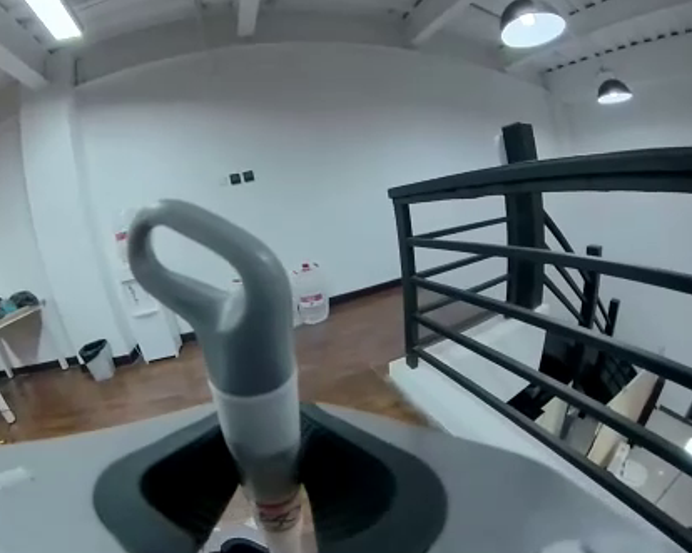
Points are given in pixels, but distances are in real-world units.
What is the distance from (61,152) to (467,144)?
4257mm

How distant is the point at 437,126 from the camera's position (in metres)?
2.75

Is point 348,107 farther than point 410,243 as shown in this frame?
Yes

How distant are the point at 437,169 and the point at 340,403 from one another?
2685 millimetres

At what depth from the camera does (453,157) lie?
115.06 inches

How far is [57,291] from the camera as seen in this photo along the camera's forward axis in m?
1.21

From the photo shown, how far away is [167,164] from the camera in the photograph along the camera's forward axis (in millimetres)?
1682

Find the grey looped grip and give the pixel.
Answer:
(224, 293)

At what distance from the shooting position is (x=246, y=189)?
2.03 meters

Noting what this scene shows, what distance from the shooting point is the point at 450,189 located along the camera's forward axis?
844 mm

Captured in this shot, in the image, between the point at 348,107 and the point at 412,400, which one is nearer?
the point at 412,400

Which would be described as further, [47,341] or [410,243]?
[47,341]

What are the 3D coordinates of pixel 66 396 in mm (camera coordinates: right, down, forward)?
(-2056, 971, 1053)

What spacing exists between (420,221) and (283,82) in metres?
1.95

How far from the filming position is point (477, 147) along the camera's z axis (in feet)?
10.10

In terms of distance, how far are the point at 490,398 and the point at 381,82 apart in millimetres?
2884

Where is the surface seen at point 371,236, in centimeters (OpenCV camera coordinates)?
(27.1, -40.9, 263.1)

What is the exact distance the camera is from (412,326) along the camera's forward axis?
1.25 m
